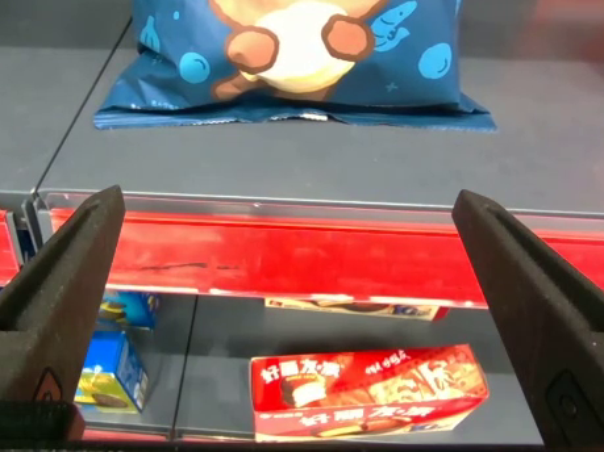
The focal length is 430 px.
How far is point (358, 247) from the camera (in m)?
0.198
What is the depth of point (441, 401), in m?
0.440
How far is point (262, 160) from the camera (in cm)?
21.7
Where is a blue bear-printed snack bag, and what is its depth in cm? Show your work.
Position in the image: (265, 49)
Opposite edges: (140, 53), (457, 53)
Size in pixels = 457 - 140 = 317 px
Actual size ~ 15.6 cm
Depth = focal length * actual size / size in pixels = 430 * 15.6 / 317 = 21.2 cm
